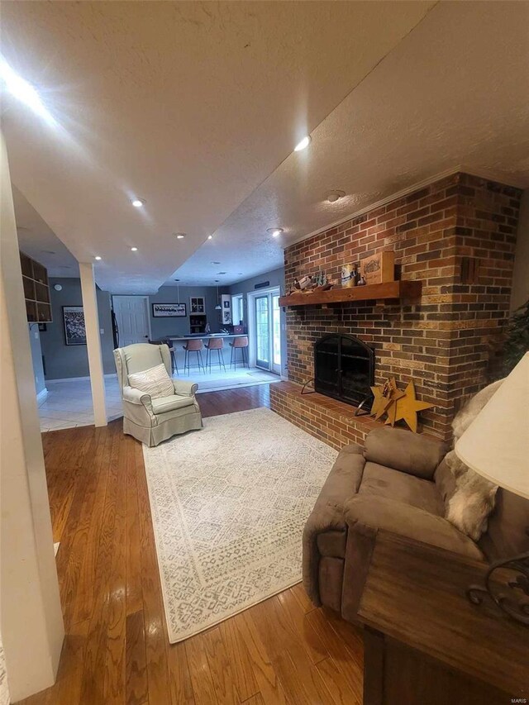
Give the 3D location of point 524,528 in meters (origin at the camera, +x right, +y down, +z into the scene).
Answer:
(0.82, 0.56, 0.89)

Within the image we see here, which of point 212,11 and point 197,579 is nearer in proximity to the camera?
point 212,11

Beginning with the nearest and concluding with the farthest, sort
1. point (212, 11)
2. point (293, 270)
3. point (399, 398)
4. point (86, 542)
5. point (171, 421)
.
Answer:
1. point (212, 11)
2. point (86, 542)
3. point (399, 398)
4. point (171, 421)
5. point (293, 270)

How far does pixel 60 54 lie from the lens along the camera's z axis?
0.79 m

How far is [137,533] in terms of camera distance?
1826 millimetres

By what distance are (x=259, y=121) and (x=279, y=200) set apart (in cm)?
140

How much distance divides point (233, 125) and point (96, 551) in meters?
2.34

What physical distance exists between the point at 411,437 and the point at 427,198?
1770mm

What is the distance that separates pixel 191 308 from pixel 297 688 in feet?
26.7

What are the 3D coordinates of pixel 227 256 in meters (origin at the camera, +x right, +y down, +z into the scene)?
(-0.59, -1.54, 4.48)

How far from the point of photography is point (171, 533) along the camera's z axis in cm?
181

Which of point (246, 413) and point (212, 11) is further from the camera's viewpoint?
point (246, 413)

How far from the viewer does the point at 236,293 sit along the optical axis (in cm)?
806

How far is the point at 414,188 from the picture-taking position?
85.8 inches

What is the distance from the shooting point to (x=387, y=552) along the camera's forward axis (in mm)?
917

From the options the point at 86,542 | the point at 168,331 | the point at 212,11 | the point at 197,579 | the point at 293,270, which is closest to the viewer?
the point at 212,11

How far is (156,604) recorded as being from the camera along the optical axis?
1.36 meters

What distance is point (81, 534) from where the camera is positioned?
1829 millimetres

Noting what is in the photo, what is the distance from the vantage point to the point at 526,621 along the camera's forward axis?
693mm

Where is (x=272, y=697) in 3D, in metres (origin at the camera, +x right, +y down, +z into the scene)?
(0.03, 1.25, 1.02)

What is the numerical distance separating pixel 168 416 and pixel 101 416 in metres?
1.27

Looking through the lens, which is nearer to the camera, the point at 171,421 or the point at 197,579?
the point at 197,579

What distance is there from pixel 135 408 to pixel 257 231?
246cm
